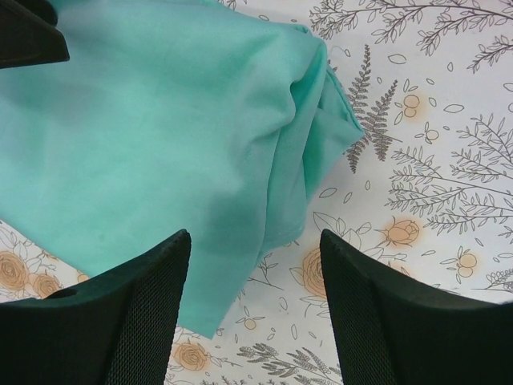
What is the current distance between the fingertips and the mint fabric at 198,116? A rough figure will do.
That's about 0.08 metres.
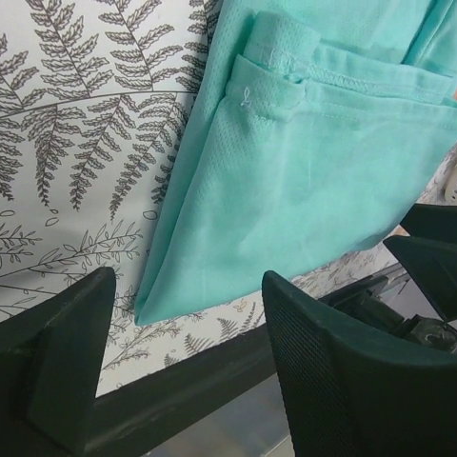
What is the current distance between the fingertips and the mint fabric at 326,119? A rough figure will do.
That's about 0.12 metres.
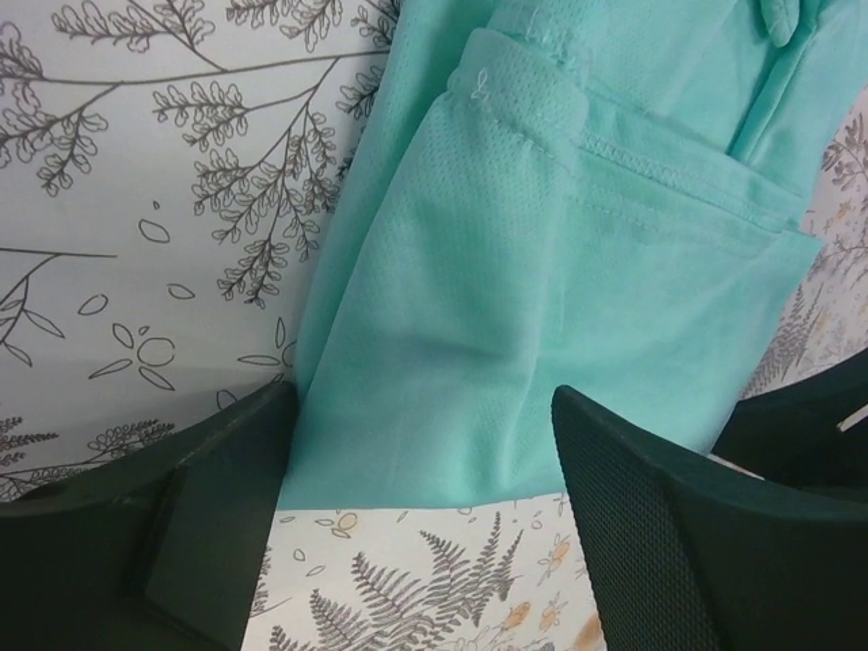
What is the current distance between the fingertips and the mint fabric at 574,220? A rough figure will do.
That's about 0.07 metres.
